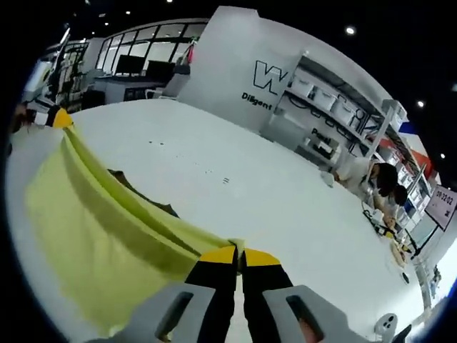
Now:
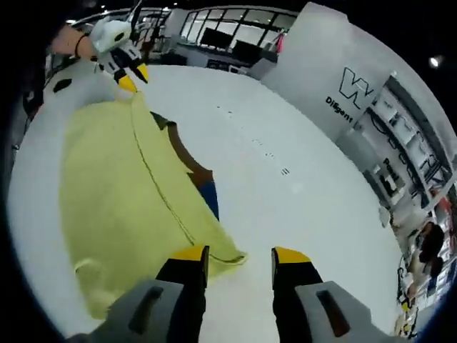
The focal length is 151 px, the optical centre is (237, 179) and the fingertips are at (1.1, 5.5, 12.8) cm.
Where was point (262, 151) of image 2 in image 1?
[201, 170]
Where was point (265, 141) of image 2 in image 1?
[200, 160]
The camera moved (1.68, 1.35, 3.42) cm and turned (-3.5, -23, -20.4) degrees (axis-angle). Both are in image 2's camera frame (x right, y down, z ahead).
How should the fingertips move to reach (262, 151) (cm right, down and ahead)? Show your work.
Same point in image 1: (201, 170)
Lens distortion: small
Corrected for the turn = (201, 170) rotated by (3.5, 23, 20.4) degrees = (268, 160)
Shift in y = 160 − 151 = 9 px, too small to triangulate
Depth ≈ 30.5 cm
Right of the camera ≈ 5.2 cm
Down from the camera ≈ -5.8 cm
From the fingertips = (right, down, depth) − fingertips = (5.2, -5.8, 30.5) − (1.1, 5.5, 12.8) = (4.1, -11.3, 17.7) cm
Between the fingers? no
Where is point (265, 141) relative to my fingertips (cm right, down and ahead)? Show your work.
Same point in image 1: (200, 160)
Lens distortion: small
Corrected for the turn = (200, 160) rotated by (3.5, 23, 20.4) degrees = (271, 150)
Shift in y = 150 − 141 = 9 px, too small to triangulate
Depth ≈ 33.5 cm
Right of the camera ≈ 6.4 cm
Down from the camera ≈ -8.5 cm
From the fingertips = (right, down, depth) − fingertips = (6.4, -8.5, 33.5) − (1.1, 5.5, 12.8) = (5.3, -14.0, 20.7) cm
Between the fingers? no
